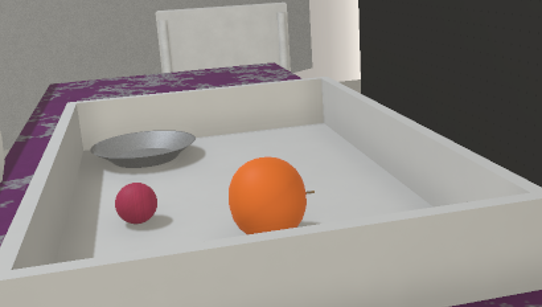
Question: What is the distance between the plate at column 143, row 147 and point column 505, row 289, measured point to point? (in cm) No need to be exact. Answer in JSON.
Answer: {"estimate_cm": 60}

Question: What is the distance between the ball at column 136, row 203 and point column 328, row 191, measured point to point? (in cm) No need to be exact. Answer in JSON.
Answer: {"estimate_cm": 21}

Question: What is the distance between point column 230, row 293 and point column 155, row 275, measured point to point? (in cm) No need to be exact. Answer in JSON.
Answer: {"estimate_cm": 5}

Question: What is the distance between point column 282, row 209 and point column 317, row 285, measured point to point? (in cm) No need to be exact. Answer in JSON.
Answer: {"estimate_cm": 13}

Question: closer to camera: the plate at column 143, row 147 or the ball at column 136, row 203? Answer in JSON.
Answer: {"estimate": "ball"}

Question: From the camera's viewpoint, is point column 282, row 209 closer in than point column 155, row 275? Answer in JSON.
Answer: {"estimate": false}

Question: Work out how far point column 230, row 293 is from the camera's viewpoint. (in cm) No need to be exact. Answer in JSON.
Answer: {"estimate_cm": 45}

